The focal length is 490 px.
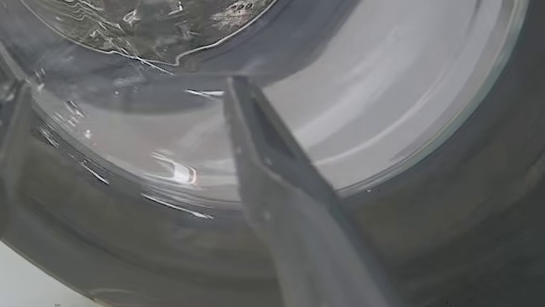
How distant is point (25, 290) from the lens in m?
0.51

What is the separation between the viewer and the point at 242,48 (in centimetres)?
44.9

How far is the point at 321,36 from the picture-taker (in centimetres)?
43.9

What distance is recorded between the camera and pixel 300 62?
447 mm

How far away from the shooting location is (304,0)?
43.3 centimetres
